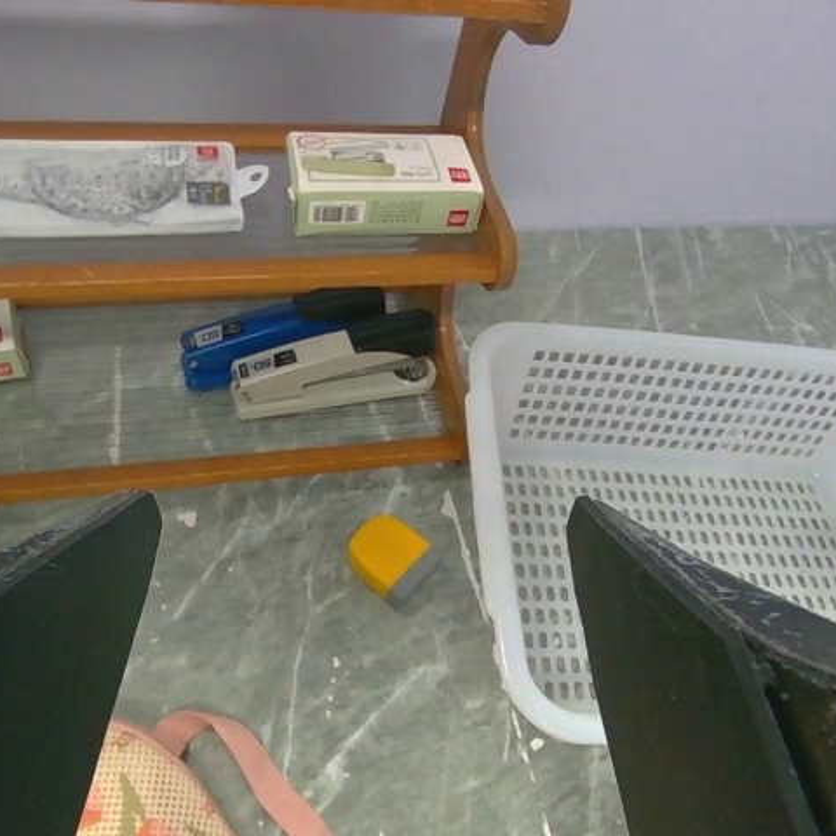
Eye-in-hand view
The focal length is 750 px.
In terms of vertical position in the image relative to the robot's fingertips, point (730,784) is further down.
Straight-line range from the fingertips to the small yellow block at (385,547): 337 mm.
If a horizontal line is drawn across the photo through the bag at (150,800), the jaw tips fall above it.
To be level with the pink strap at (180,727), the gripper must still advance 49 mm.
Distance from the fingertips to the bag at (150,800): 295 mm.
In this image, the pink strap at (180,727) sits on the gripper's left.
